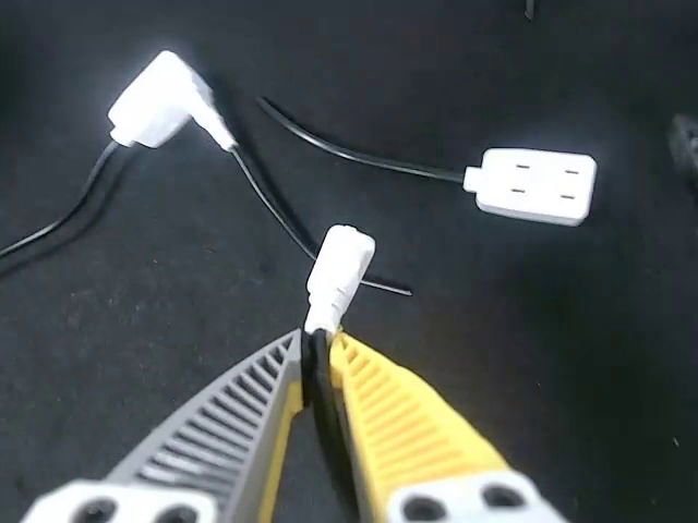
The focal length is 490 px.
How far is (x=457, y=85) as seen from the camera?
0.262 metres

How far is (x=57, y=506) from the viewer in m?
0.070

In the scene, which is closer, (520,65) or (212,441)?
(212,441)

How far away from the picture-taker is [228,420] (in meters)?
0.093

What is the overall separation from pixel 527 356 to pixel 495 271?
1.75 inches

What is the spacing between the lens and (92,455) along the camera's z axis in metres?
0.282

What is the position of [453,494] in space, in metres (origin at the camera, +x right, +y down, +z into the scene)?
(0.017, 0.036, 0.074)

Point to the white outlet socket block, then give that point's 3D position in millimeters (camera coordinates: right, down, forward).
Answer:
(534, 185), at (92, -32, 231)

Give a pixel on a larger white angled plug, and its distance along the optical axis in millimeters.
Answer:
[160,100], 263 millimeters

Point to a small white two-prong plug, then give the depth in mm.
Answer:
(339, 265), 144 mm

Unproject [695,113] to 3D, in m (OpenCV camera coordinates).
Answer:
(0.174, -0.069, 0.241)

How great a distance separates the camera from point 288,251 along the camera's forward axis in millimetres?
270

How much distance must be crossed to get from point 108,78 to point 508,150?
22.8cm

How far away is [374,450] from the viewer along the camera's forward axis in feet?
0.292

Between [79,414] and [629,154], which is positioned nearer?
[629,154]

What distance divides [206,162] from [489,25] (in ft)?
0.553

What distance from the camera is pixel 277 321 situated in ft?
0.881

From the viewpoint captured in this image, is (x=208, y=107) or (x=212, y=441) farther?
(x=208, y=107)

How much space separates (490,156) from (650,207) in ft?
0.267

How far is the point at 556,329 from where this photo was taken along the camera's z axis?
0.246m
